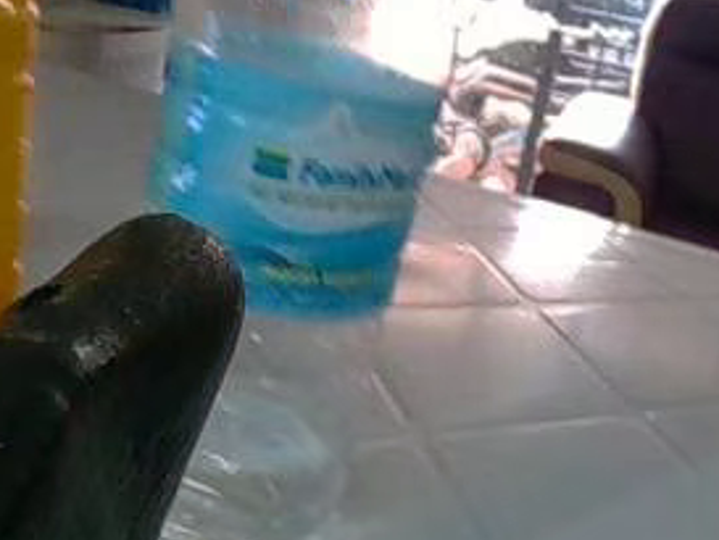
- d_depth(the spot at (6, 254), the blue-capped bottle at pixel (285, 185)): 4.6 cm
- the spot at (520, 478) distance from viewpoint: 38.9 cm
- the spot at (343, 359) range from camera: 23.1 cm
